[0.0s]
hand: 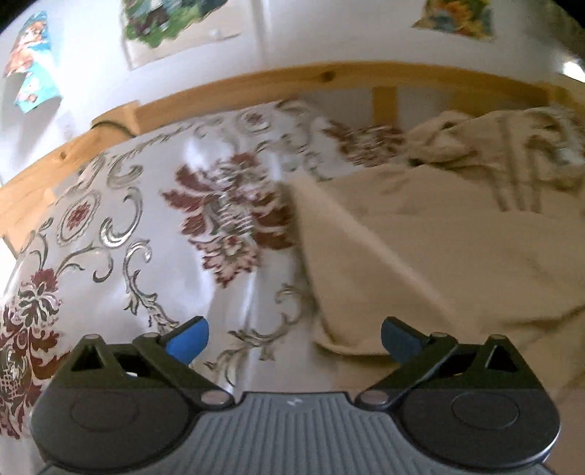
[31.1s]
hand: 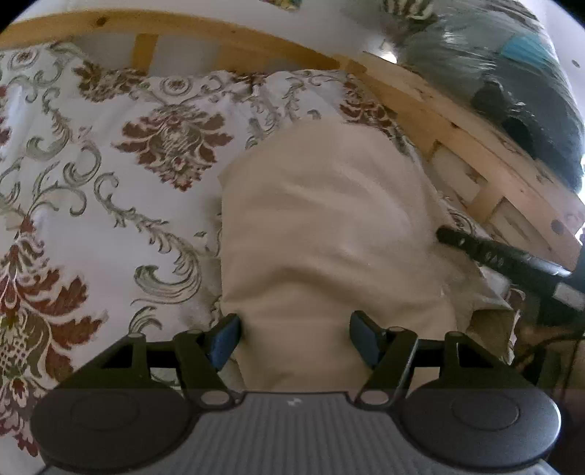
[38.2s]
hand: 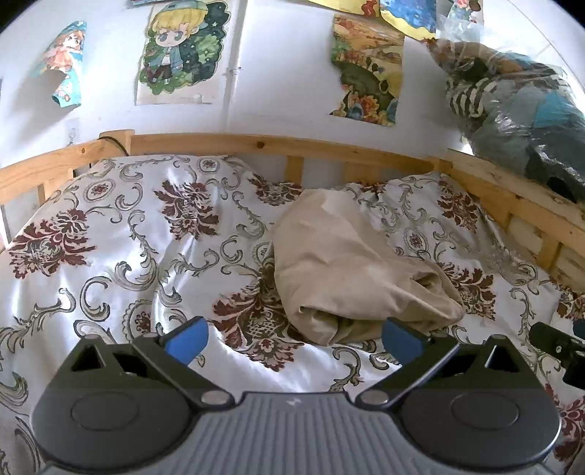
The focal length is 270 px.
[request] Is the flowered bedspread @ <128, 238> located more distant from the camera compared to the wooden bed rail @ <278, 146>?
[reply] no
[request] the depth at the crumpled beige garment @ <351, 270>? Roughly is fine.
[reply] 0.35 m
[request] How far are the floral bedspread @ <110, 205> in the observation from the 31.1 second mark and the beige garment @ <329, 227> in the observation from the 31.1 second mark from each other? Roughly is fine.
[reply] 0.22 m
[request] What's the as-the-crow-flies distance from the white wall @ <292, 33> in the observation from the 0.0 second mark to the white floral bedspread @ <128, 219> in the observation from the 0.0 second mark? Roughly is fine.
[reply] 0.47 m
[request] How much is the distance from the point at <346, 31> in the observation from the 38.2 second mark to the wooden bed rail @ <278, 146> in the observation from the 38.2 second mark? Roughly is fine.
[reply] 0.48 m
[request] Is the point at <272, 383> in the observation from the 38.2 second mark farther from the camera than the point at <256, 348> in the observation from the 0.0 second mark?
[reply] yes
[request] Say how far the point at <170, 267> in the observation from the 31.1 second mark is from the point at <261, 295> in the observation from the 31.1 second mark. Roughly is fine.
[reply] 0.11 m
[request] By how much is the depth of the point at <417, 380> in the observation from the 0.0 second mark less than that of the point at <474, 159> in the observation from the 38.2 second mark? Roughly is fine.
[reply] 0.67 m
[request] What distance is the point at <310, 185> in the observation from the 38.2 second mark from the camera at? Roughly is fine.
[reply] 0.82 m
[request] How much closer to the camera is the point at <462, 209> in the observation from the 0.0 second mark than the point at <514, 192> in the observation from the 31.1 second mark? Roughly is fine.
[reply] 0.09 m
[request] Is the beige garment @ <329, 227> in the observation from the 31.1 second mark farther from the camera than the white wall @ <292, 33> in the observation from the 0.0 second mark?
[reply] no
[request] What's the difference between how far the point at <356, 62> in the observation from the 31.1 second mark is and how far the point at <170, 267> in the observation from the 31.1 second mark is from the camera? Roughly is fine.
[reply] 0.38 m
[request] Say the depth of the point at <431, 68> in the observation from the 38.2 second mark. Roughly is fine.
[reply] 0.74 m
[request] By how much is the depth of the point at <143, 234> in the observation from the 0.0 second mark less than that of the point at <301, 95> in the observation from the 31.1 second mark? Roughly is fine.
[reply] 0.22 m
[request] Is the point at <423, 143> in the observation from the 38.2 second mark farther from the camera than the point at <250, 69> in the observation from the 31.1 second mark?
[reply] yes
